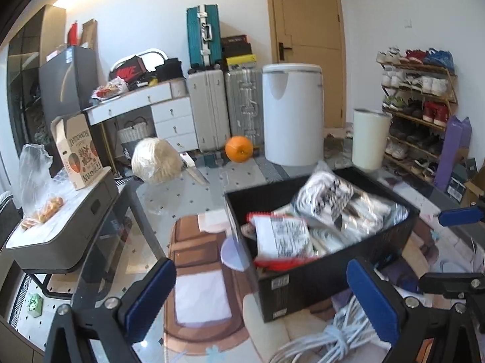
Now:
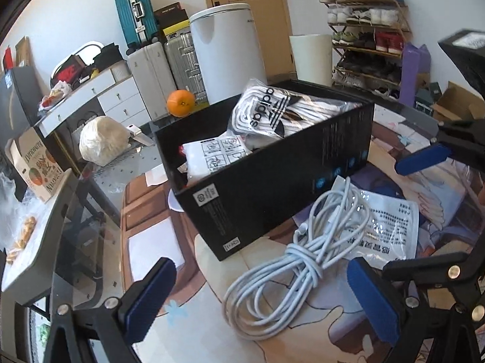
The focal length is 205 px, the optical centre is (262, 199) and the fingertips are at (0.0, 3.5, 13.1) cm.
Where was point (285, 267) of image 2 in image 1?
[322, 342]
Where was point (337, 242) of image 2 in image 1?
[366, 328]
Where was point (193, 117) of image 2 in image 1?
[266, 187]
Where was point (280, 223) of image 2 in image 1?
[320, 300]
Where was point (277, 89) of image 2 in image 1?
[343, 180]
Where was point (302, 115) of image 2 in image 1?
[359, 213]
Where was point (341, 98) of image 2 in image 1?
[393, 199]
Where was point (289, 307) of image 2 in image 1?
out of view
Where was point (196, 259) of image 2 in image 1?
[243, 316]
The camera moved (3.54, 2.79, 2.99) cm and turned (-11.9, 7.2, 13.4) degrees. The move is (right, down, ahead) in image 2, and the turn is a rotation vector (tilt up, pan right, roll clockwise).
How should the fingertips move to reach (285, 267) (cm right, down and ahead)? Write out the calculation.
Same point in image 1: (322, 342)
Lens distortion: too large to triangulate
Depth ≈ 11.4 cm
Right of the camera ≈ 1.3 cm
Down from the camera ≈ 4.0 cm
Offset = (right, down, depth) - fingertips = (1.3, 4.0, 11.4) - (0.0, 3.5, 13.1) = (1.3, 0.5, -1.7) cm
Would the fingertips close on that exact spot? yes
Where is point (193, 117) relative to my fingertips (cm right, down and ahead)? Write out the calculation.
Same point in image 1: (266, 187)
Lens distortion: too large to triangulate
Depth ≈ 18.9 cm
Right of the camera ≈ -7.0 cm
Down from the camera ≈ -8.4 cm
Offset = (right, down, depth) - fingertips = (-7.0, -8.4, 18.9) - (0.0, 3.5, 13.1) = (-7.0, -11.9, 5.8) cm
Would the fingertips close on that exact spot? no
